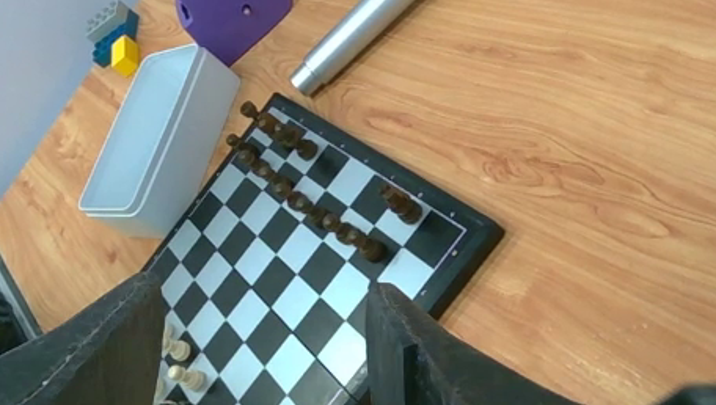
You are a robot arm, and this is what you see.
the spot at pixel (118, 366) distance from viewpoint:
10cm
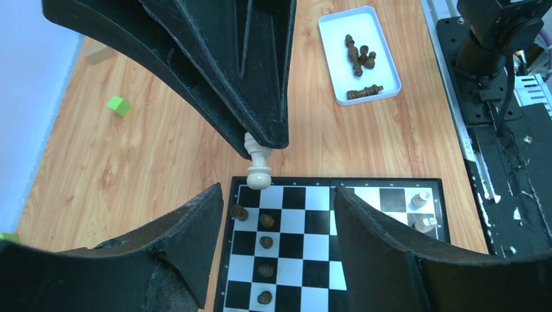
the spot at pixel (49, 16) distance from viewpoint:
13cm
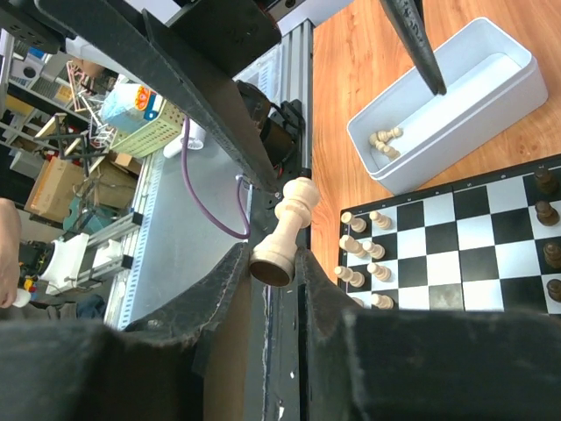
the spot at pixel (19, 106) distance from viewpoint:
415cm
